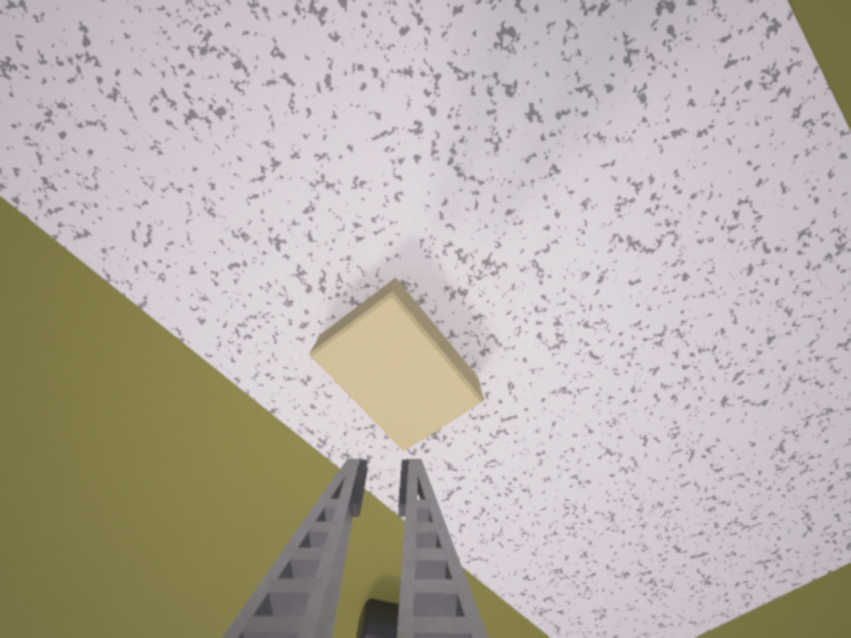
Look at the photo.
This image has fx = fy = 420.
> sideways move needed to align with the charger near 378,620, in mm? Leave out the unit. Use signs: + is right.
-16
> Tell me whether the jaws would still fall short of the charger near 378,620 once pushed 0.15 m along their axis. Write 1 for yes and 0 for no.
0
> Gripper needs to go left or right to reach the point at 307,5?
left
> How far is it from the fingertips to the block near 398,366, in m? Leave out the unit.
0.052
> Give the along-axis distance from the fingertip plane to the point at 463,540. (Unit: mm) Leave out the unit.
76
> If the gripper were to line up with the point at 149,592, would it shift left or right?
left
